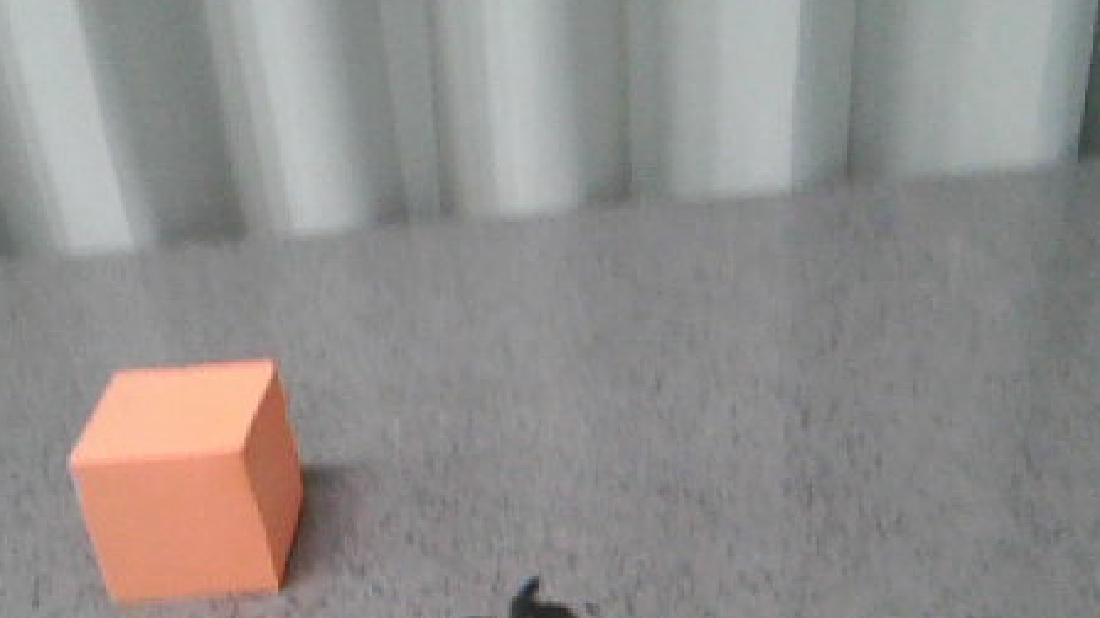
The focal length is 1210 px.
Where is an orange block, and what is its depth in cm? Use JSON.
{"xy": [193, 478], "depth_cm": 40.8}
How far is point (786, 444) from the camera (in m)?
0.484
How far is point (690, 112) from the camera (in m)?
0.723
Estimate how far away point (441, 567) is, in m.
0.436
